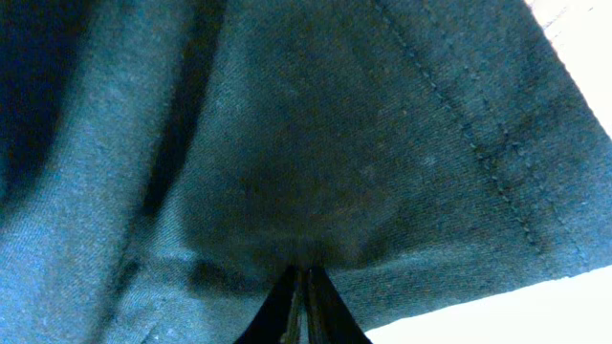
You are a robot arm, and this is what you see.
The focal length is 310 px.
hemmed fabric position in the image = column 334, row 143
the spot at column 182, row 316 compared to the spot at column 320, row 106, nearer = spot at column 320, row 106
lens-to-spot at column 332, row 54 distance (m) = 0.073
